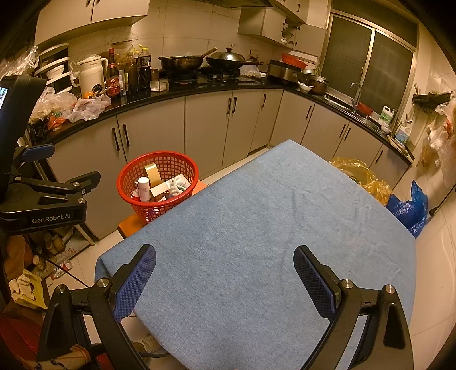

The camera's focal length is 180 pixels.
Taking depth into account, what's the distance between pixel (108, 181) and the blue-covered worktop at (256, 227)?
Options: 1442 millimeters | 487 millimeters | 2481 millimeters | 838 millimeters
838 millimeters
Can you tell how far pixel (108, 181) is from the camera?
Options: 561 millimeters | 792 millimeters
792 millimeters
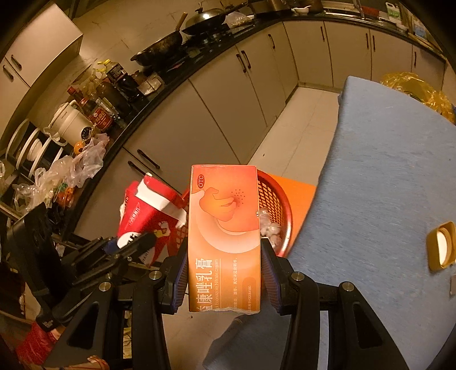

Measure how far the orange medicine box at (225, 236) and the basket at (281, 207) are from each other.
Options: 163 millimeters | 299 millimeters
163 millimeters
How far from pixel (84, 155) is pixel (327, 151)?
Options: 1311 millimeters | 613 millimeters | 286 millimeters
1311 millimeters
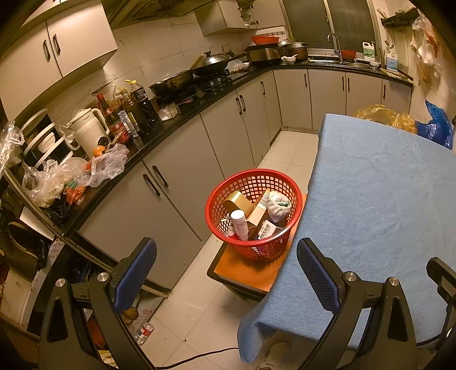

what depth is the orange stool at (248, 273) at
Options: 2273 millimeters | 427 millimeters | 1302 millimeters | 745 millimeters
427 millimeters
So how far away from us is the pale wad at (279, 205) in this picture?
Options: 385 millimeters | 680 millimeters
385 millimeters
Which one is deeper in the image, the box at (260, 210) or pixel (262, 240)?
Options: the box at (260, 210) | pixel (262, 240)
the box at (260, 210)
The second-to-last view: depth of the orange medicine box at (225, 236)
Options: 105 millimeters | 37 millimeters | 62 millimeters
105 millimeters
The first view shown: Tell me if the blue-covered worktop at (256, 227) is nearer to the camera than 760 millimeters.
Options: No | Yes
Yes
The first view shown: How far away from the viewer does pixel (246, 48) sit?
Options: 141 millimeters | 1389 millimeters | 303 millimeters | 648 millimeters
1389 millimeters
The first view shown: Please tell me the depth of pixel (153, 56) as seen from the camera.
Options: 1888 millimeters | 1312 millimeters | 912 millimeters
912 millimeters
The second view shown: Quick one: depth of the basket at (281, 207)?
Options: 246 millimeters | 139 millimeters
246 millimeters
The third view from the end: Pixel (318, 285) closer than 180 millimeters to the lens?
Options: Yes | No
Yes
